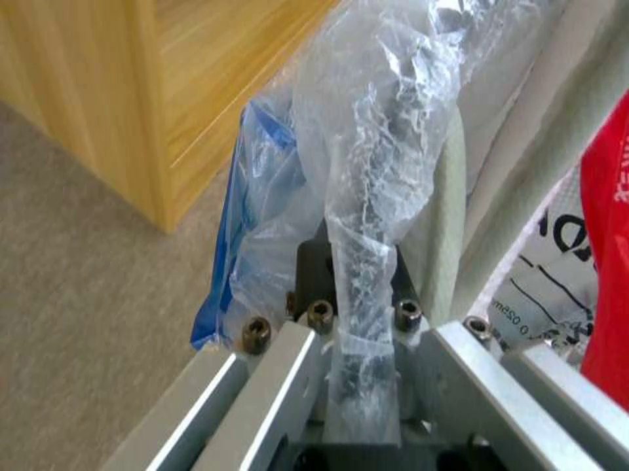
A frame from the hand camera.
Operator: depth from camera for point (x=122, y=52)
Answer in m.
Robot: around 0.284 metres
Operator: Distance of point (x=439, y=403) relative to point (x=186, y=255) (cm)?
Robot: around 41.5 centimetres
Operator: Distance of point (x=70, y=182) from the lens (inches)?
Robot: around 17.5 inches
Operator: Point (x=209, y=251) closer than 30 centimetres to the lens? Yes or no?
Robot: no
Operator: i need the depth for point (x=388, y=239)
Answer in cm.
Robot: around 10.5 centimetres
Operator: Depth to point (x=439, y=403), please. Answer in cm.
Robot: around 8.9 centimetres
